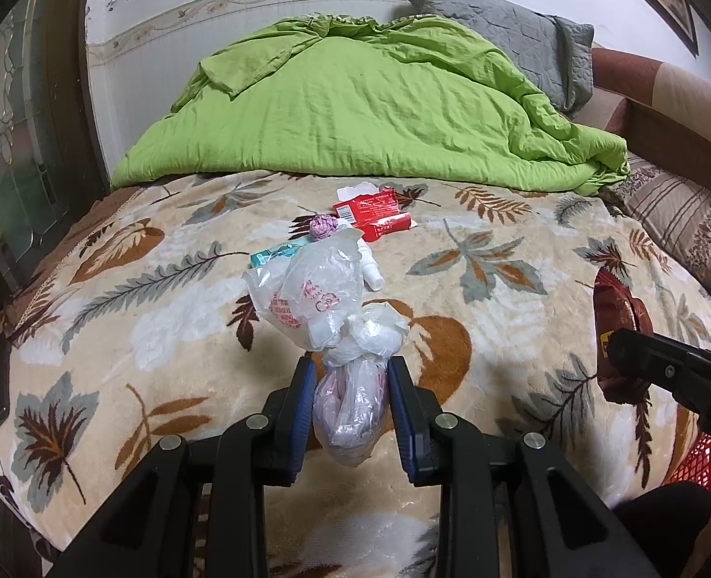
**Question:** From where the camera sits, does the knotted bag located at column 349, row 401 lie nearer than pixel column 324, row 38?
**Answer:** Yes.

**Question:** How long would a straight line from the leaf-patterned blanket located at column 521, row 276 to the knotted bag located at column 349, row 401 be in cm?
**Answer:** Around 27.4 cm.

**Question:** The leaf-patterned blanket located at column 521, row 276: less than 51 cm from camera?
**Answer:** Yes.

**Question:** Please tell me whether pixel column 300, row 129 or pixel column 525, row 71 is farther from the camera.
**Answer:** Pixel column 525, row 71.

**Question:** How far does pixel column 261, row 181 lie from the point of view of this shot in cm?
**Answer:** Around 47.4 cm.

